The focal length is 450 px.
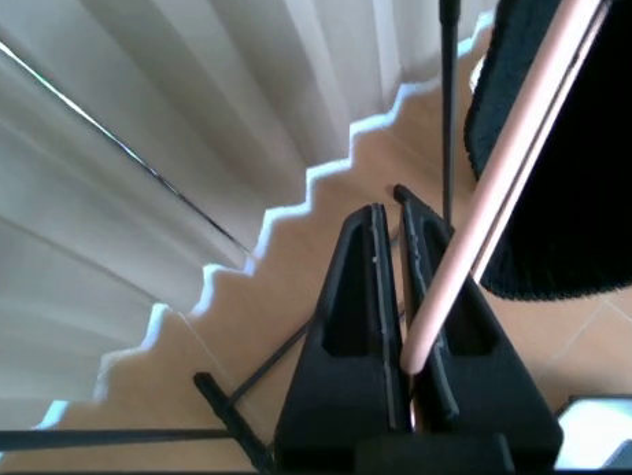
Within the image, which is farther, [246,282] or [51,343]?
[246,282]

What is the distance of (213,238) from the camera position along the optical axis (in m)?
1.194

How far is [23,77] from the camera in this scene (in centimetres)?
69.3

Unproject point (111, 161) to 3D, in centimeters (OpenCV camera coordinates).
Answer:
(-37.8, -14.2, 87.0)

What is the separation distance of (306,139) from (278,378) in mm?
634

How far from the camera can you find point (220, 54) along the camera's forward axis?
84.9 cm

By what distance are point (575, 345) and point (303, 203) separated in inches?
32.93

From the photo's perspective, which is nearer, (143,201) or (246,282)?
(143,201)

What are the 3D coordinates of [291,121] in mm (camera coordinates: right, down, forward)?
(-55, -275, 1074)

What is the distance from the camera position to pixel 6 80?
2.242 feet

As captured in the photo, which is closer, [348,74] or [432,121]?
[348,74]

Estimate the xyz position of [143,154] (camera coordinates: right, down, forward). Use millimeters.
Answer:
(-330, -160, 897)

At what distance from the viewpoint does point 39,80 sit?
0.706m

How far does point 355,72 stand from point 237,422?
937mm

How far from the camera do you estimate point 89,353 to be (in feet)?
4.023

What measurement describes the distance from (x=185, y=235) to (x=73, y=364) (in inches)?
18.10

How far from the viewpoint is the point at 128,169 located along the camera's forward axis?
2.958 ft

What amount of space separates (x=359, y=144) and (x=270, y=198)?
0.366 metres

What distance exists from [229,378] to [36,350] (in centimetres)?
45.6

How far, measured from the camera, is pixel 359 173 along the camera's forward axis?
1.373 metres

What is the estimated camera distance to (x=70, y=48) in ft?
2.297
